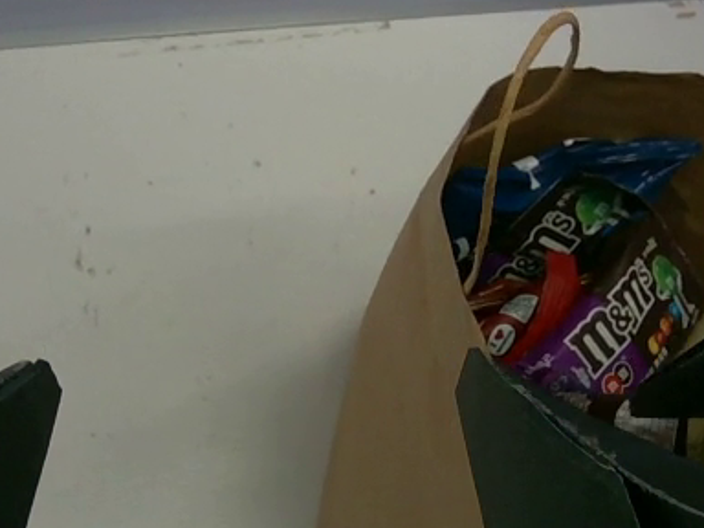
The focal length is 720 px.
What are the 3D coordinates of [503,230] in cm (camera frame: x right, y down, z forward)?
(8.1, -1.8, 39.5)

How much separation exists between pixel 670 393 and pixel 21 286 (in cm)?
46.6

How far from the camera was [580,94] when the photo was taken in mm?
375

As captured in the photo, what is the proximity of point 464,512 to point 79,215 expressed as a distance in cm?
42.3

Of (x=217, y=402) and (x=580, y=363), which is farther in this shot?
(x=217, y=402)

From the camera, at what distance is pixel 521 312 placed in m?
0.356

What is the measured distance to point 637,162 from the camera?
40.3cm

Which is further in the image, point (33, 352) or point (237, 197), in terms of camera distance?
point (237, 197)

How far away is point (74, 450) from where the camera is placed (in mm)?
490

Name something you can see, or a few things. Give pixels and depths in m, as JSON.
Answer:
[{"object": "blue packet", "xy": [567, 167], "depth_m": 0.394}]

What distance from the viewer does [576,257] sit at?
38.9cm

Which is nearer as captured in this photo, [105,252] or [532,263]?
[532,263]

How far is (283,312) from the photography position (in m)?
0.585

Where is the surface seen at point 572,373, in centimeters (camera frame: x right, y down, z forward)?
(10.1, 5.1, 33.7)

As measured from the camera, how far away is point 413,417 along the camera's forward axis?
33.8cm

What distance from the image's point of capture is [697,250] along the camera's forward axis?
1.394 ft

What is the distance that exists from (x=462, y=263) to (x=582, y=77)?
0.353 feet

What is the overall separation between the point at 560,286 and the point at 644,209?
7.2cm
